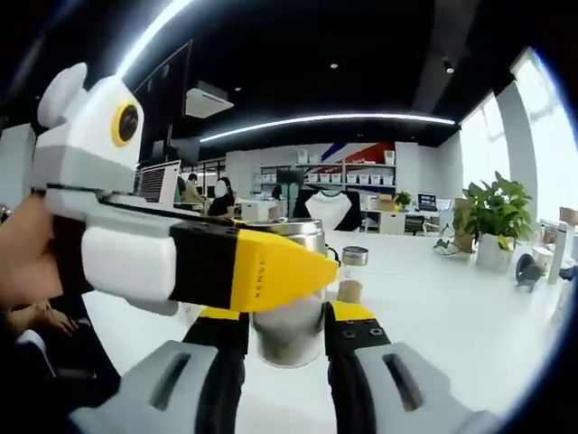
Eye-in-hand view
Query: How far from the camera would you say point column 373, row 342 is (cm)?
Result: 6.3 centimetres
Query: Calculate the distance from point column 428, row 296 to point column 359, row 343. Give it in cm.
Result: 44.4 centimetres
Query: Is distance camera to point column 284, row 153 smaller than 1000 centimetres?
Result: yep
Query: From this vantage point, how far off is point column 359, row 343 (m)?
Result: 0.065 metres
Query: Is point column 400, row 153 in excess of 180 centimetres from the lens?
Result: yep
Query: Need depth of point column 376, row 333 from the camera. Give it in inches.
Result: 2.8 inches
